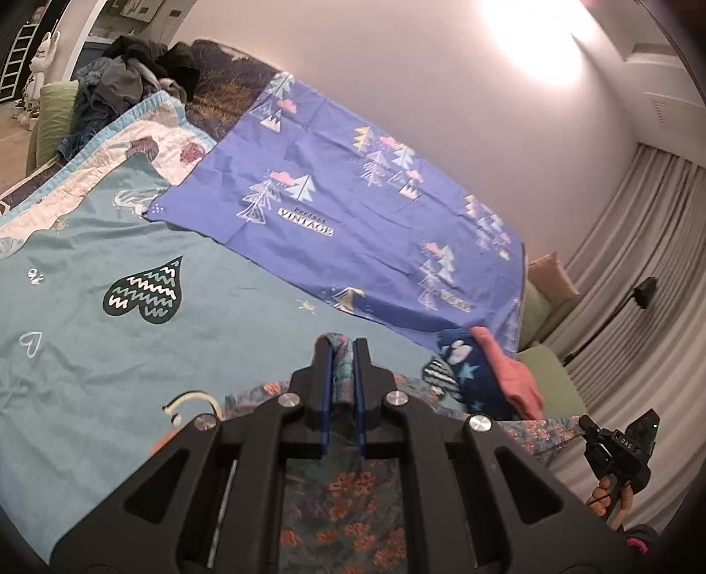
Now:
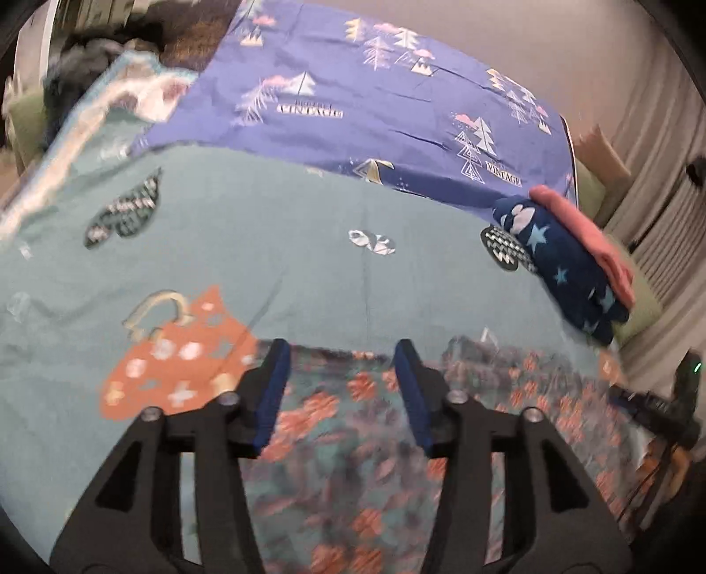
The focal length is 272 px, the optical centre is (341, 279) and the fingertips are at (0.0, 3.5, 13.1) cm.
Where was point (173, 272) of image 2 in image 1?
[199, 376]
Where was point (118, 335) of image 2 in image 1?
[156, 416]
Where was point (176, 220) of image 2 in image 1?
[196, 322]
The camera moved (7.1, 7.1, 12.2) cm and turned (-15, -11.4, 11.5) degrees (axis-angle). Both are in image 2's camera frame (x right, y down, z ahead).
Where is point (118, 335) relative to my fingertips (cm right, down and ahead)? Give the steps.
Match in image 1: (156, 416)
Lens distortion: too large to triangulate
Depth ≈ 18.1 cm
Right of the camera ≈ -20.3 cm
Down from the camera ≈ 5.1 cm
From the fingertips = (right, down, depth) - fingertips = (-20.3, 5.1, 18.1) - (0.0, 3.5, 13.1) = (-20.3, 1.6, 5.0) cm
Would closing now pinch that exact spot? no
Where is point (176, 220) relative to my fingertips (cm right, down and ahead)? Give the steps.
Match in image 1: (196, 322)
Lens distortion: too large to triangulate
Depth ≈ 27.6 cm
Right of the camera ≈ -19.7 cm
Down from the camera ≈ -7.0 cm
From the fingertips = (right, down, depth) - fingertips = (-19.7, -7.0, 27.6) - (0.0, 3.5, 13.1) = (-19.7, -10.5, 14.5) cm
Would closing now pinch that exact spot? no
